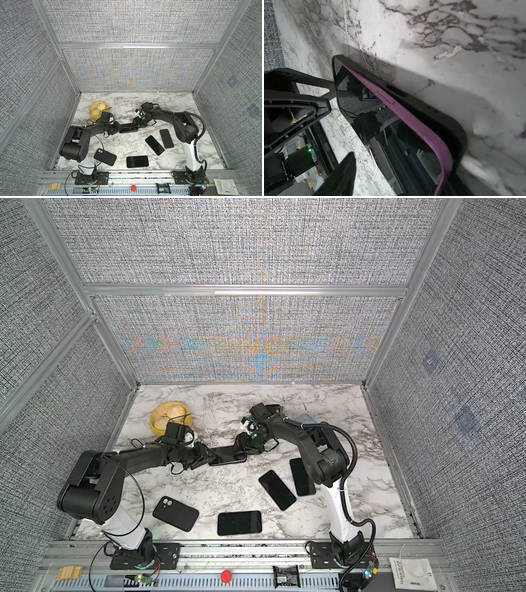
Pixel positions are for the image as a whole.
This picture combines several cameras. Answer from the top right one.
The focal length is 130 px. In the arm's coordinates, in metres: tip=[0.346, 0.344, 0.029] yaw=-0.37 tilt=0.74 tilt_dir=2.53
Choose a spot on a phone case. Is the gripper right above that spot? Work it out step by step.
Phone case: pixel (440, 122)
Going straight down, the gripper lands at: (403, 150)
Gap right in the image ≈ 0.025 m
Gap up in the image ≈ 0.034 m
Image right, in the arm's axes = (cos(yaw), sin(yaw)) = (cos(-0.37), sin(-0.37)) = (0.932, -0.362)
Image up, in the arm's axes = (-sin(yaw), cos(yaw)) = (0.362, 0.932)
Move = gap right × image right + gap up × image up = 0.025 × (0.932, -0.362) + 0.034 × (0.362, 0.932) = (0.036, 0.023) m
Goal = tip + move = (0.346, 0.344) + (0.036, 0.023) = (0.382, 0.367) m
Length of the move = √(0.036² + 0.023²) = 0.043 m
Lined up (within 0.02 m)? 0.043 ≥ 0.02, so no
